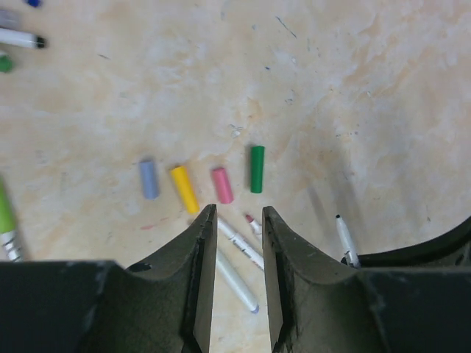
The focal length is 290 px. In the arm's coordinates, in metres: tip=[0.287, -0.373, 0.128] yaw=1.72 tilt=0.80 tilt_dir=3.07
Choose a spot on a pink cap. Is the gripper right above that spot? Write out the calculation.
Pink cap: at (219, 176)
Going straight down, the gripper lands at: (215, 188)
Offset right in the picture ≈ 0.003 m
Offset up in the picture ≈ 0.011 m
Picture right, in the arm's axes = (cos(yaw), sin(yaw)) = (cos(1.72), sin(1.72)) = (-0.149, 0.989)
Picture up, in the arm's axes = (-sin(yaw), cos(yaw)) = (-0.989, -0.149)
Move = offset right * picture right + offset up * picture up = 0.003 * (-0.149, 0.989) + 0.011 * (-0.989, -0.149) = (-0.011, 0.001) m
Target = tip + move = (0.287, -0.373) + (-0.011, 0.001) = (0.276, -0.372) m
Length of the move = sqrt((-0.011)^2 + 0.001^2) = 0.011 m
Lined up (within 0.02 m)? 0.011 < 0.02, so yes
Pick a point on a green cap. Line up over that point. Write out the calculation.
Green cap: at (257, 152)
Going straight down, the gripper lands at: (215, 188)
Offset right in the picture ≈ 0.036 m
Offset up in the picture ≈ 0.031 m
Picture right, in the arm's axes = (cos(yaw), sin(yaw)) = (cos(1.72), sin(1.72)) = (-0.149, 0.989)
Picture up, in the arm's axes = (-sin(yaw), cos(yaw)) = (-0.989, -0.149)
Move = offset right * picture right + offset up * picture up = 0.036 * (-0.149, 0.989) + 0.031 * (-0.989, -0.149) = (-0.036, 0.031) m
Target = tip + move = (0.287, -0.373) + (-0.036, 0.031) = (0.251, -0.342) m
Length of the move = sqrt((-0.036)^2 + 0.031^2) = 0.048 m
Already lined up (within 0.02 m)? 0.048 >= 0.02, so no
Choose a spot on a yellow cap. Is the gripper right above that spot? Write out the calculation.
Yellow cap: at (179, 174)
Going straight down, the gripper lands at: (215, 188)
Offset right in the picture ≈ -0.031 m
Offset up in the picture ≈ 0.014 m
Picture right, in the arm's axes = (cos(yaw), sin(yaw)) = (cos(1.72), sin(1.72)) = (-0.149, 0.989)
Picture up, in the arm's axes = (-sin(yaw), cos(yaw)) = (-0.989, -0.149)
Move = offset right * picture right + offset up * picture up = -0.031 * (-0.149, 0.989) + 0.014 * (-0.989, -0.149) = (-0.009, -0.033) m
Target = tip + move = (0.287, -0.373) + (-0.009, -0.033) = (0.278, -0.406) m
Length of the move = sqrt((-0.009)^2 + (-0.033)^2) = 0.034 m
Lined up (within 0.02 m)? 0.034 >= 0.02, so no
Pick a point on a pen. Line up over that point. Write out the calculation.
Pen: at (234, 237)
Going straight down, the gripper lands at: (215, 188)
Offset right in the picture ≈ 0.017 m
Offset up in the picture ≈ -0.045 m
Picture right, in the arm's axes = (cos(yaw), sin(yaw)) = (cos(1.72), sin(1.72)) = (-0.149, 0.989)
Picture up, in the arm's axes = (-sin(yaw), cos(yaw)) = (-0.989, -0.149)
Move = offset right * picture right + offset up * picture up = 0.017 * (-0.149, 0.989) + (-0.045) * (-0.989, -0.149) = (0.042, 0.024) m
Target = tip + move = (0.287, -0.373) + (0.042, 0.024) = (0.329, -0.349) m
Length of the move = sqrt(0.042^2 + 0.024^2) = 0.048 m
Already lined up (within 0.02 m)? 0.048 >= 0.02, so no
